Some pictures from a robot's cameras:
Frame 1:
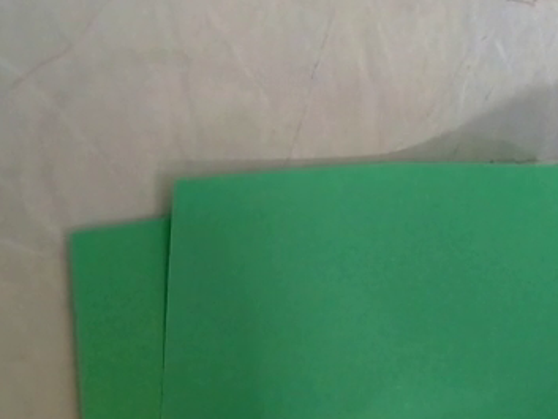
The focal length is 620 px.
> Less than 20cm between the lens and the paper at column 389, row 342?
Yes
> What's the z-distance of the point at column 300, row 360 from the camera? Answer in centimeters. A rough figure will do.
9
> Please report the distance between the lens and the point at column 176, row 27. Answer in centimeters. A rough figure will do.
7
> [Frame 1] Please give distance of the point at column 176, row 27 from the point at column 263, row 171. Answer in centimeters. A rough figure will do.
2
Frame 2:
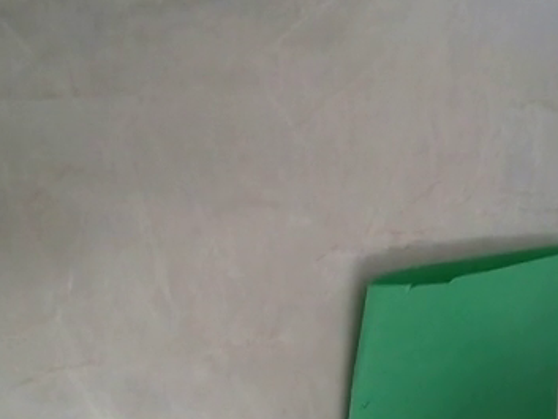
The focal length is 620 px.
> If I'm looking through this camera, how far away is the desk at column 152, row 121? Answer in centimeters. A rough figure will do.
13
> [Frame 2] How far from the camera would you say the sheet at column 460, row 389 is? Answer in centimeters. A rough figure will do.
20
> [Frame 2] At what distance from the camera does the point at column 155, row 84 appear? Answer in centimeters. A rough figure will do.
13
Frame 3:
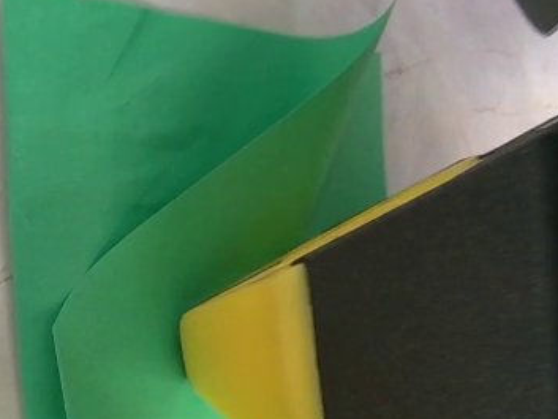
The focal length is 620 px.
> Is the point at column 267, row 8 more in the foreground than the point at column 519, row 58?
Yes
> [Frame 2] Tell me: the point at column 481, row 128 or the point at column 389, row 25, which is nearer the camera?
point at column 389, row 25
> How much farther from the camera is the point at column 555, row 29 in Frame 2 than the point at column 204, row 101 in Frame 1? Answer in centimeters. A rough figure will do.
12
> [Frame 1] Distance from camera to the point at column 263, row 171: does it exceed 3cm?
Yes
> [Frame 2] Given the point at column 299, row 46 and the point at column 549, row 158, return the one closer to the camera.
point at column 299, row 46
